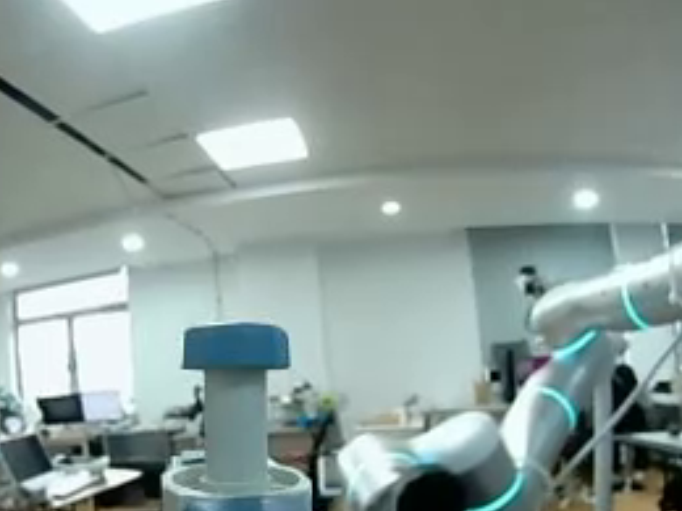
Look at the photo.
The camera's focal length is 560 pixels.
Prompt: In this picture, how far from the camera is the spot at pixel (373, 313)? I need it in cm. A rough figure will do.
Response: I'd say 556 centimetres.

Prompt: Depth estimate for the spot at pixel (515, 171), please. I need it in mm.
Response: Depth: 4213 millimetres.

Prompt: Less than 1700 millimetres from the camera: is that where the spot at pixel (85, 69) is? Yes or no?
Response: no

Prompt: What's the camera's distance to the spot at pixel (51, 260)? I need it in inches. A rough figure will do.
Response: 196 inches or so.

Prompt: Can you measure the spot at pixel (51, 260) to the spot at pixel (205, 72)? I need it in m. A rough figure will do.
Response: About 3.32 metres.

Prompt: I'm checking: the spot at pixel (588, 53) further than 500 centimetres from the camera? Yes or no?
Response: no

